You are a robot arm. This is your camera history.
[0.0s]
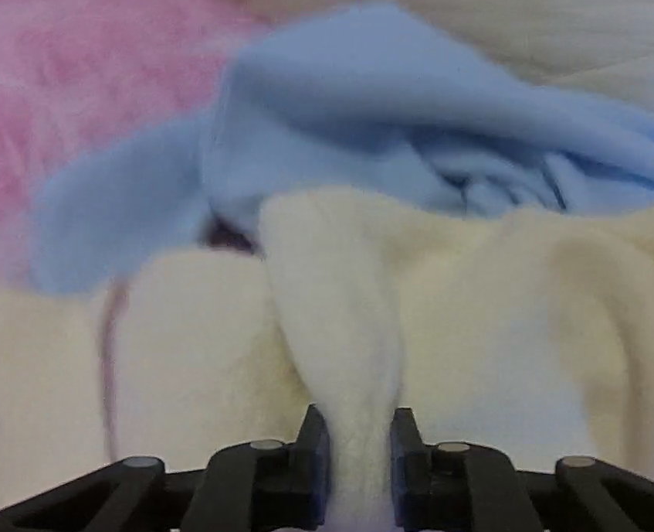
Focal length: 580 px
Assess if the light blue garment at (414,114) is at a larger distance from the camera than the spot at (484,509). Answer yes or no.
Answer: Yes.
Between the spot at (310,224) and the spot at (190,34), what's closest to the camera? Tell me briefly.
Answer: The spot at (310,224).
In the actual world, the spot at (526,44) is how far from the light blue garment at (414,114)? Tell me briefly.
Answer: Straight line: 18.3 centimeters.
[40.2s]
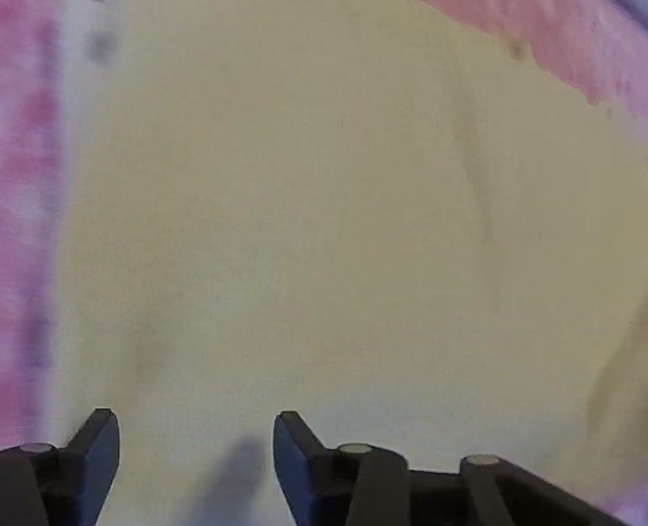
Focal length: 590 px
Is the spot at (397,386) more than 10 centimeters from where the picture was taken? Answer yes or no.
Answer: Yes.
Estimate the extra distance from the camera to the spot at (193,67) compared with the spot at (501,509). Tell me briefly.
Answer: It's 15.1 centimeters deeper.
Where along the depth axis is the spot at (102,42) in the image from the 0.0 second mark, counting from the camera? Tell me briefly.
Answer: Close to 43.4 centimeters.
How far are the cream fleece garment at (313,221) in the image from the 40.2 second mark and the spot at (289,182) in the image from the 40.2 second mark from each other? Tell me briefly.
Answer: About 1.9 centimeters.
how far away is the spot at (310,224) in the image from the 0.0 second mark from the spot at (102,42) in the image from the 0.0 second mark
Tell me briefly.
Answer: roughly 36.3 centimeters
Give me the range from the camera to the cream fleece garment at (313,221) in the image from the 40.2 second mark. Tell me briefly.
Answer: About 23.9 centimeters from the camera.
